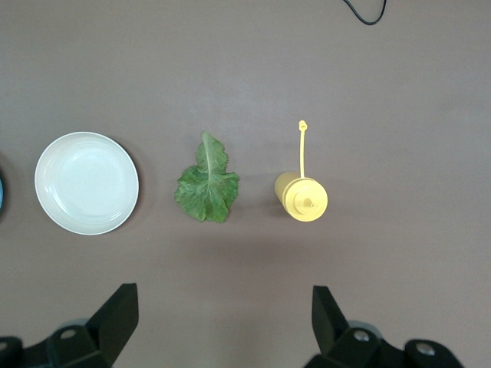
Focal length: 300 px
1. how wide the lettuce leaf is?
Roughly 109 millimetres.
